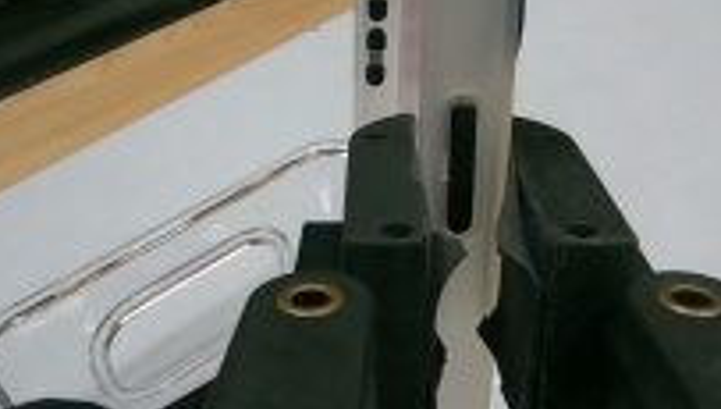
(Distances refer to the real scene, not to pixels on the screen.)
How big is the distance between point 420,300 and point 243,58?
34.9cm

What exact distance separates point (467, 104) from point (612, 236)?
0.024 m

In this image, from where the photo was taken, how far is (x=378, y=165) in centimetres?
9.7

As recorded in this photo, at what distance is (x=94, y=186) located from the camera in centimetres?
31.0

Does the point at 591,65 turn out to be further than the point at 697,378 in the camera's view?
Yes

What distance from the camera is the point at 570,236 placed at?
0.264ft

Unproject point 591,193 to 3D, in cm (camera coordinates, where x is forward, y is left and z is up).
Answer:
(8.9, -2.7, 0.1)

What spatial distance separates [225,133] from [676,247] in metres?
0.186

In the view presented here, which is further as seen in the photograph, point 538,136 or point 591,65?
point 591,65

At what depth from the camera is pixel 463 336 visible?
0.340ft

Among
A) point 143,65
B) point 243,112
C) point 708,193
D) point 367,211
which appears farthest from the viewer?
point 143,65

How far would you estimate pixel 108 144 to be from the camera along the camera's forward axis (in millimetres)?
332

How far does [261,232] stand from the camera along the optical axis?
0.593ft

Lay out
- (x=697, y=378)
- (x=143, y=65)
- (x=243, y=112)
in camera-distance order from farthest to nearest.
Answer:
(x=143, y=65)
(x=243, y=112)
(x=697, y=378)

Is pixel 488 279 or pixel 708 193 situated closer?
pixel 488 279

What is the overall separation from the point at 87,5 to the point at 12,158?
66.93 inches

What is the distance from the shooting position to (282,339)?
70 millimetres

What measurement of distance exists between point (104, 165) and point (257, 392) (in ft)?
0.906

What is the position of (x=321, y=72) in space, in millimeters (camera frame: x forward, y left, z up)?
(365, 18, 62)

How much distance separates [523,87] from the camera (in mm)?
344

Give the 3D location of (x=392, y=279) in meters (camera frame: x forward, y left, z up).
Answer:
(0.081, -0.003, -0.008)

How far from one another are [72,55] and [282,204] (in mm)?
1682

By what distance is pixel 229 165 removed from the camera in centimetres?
31.4
